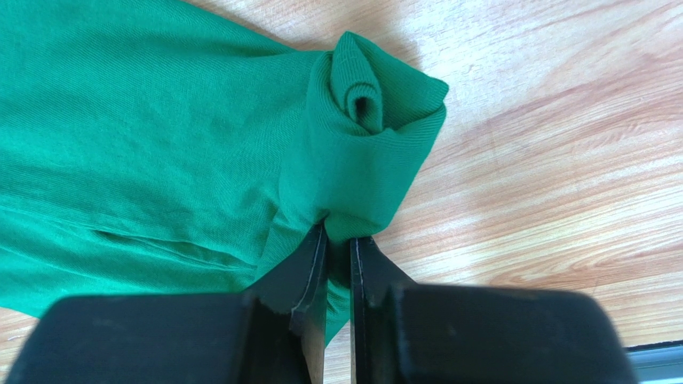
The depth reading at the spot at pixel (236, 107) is 5 inches.
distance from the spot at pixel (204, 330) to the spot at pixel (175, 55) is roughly 5 inches
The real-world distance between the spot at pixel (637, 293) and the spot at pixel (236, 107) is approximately 8 inches.
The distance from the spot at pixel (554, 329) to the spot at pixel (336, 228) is 4 inches.
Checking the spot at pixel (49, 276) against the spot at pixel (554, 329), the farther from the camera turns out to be the spot at pixel (49, 276).
